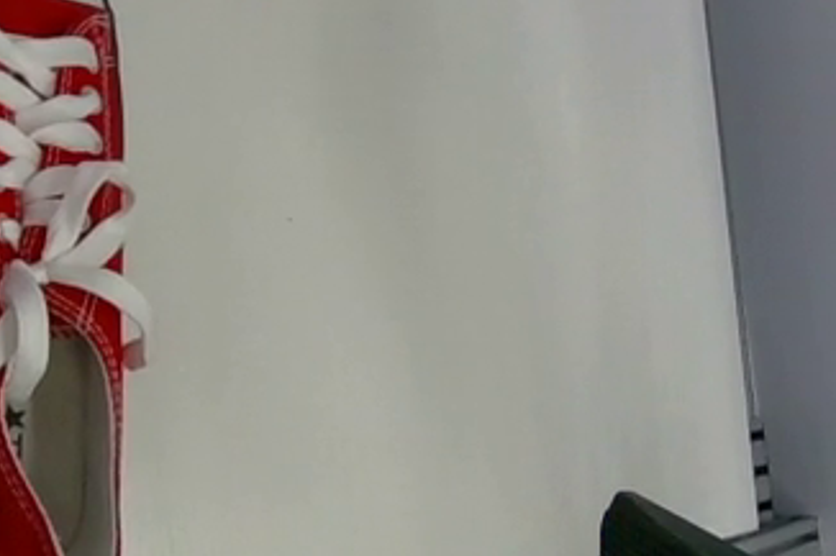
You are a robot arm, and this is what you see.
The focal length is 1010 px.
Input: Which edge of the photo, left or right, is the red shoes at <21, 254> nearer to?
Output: Left.
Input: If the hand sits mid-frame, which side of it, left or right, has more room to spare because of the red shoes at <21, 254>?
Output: Right.
